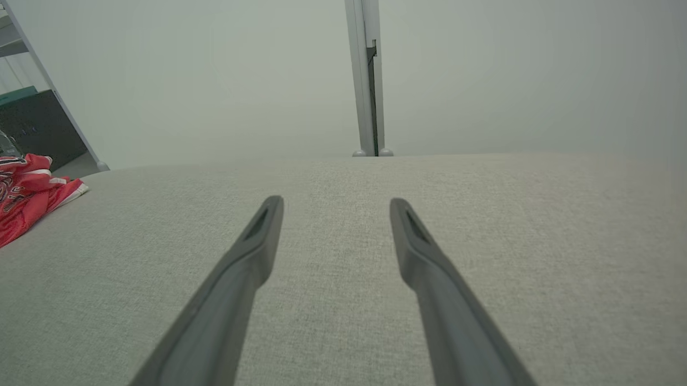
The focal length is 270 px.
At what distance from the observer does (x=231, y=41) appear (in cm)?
62.5

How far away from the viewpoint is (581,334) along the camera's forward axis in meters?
0.163

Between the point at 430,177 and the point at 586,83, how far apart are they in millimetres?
465

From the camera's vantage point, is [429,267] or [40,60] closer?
[429,267]

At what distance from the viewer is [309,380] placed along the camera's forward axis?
0.536 feet

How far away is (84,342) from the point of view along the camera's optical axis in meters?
0.202

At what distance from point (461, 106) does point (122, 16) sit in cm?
85.2

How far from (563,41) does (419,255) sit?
0.651 meters

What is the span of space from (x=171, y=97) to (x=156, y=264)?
659 mm

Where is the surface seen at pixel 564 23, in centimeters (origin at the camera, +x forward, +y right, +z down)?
(48.1, 40.7, -31.4)

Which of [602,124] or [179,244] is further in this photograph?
[602,124]

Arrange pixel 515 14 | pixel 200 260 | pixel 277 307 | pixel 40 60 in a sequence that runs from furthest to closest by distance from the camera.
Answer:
pixel 40 60 → pixel 515 14 → pixel 200 260 → pixel 277 307

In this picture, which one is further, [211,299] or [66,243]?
[66,243]

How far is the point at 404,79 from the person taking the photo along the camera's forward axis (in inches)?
23.60

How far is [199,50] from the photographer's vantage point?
0.651 metres

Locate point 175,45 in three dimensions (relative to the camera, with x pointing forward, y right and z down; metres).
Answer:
(0.655, -0.418, -0.369)

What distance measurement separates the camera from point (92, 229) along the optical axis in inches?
13.17

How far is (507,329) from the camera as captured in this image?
0.171 meters

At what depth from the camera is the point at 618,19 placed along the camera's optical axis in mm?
458

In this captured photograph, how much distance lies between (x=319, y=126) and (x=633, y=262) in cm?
62.1

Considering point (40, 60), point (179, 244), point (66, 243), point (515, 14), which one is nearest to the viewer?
point (179, 244)

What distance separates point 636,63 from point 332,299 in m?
0.711

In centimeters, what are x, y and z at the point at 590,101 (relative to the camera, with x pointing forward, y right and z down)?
(54.1, 50.6, -18.9)
